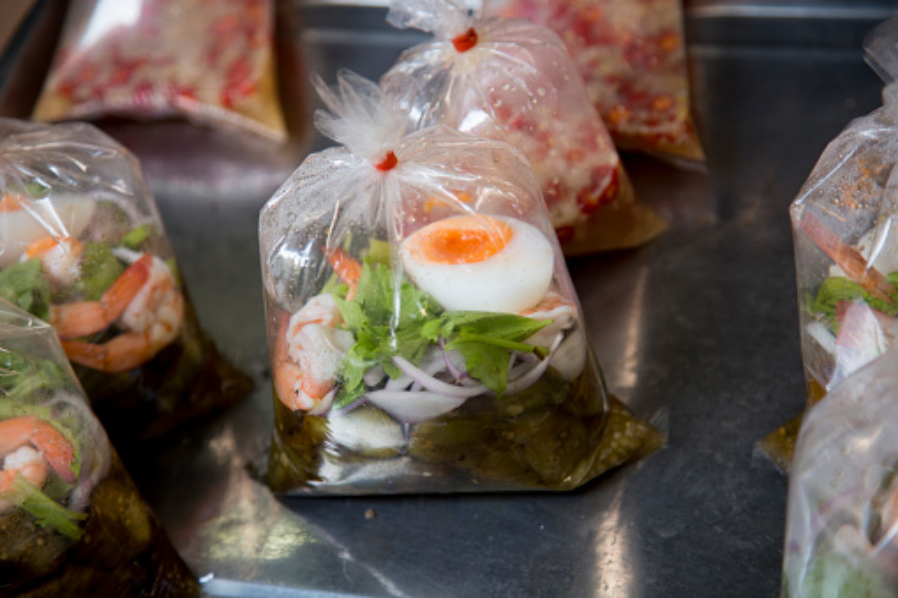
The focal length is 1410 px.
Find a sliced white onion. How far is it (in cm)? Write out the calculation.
Pixel: (413, 404)
Opposite edges: (366, 396), (459, 406)
Apparent size = √((459 − 366)² + (406 − 396)²) = 94 px
Physical size ≈ 3.3 cm
Depth = focal length × physical size ÷ apparent size = 1410 × 3.3 ÷ 94 = 49.5 cm
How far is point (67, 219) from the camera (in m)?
0.534
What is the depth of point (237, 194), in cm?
70.2
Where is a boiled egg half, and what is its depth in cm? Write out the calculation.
Pixel: (480, 263)
Opposite edges: (403, 256), (553, 269)
Apparent size = √((553 − 403)² + (269 − 256)²) = 151 px
Physical size ≈ 5.3 cm
Depth = focal length × physical size ÷ apparent size = 1410 × 5.3 ÷ 151 = 49.5 cm
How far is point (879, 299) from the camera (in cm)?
47.0
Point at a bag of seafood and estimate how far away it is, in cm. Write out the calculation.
Pixel: (426, 320)
Opposite edges: (316, 80), (514, 489)
Apparent size = √((514 − 316)² + (489 − 80)²) = 454 px
Physical size ≈ 16.4 cm
Depth = focal length × physical size ÷ apparent size = 1410 × 16.4 ÷ 454 = 50.9 cm
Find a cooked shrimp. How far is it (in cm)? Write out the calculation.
Pixel: (131, 313)
Opposite edges: (66, 353), (177, 286)
Apparent size = √((177 − 66)² + (353 − 286)²) = 130 px
Physical size ≈ 5.0 cm
Depth = focal length × physical size ÷ apparent size = 1410 × 5.0 ÷ 130 = 54.2 cm
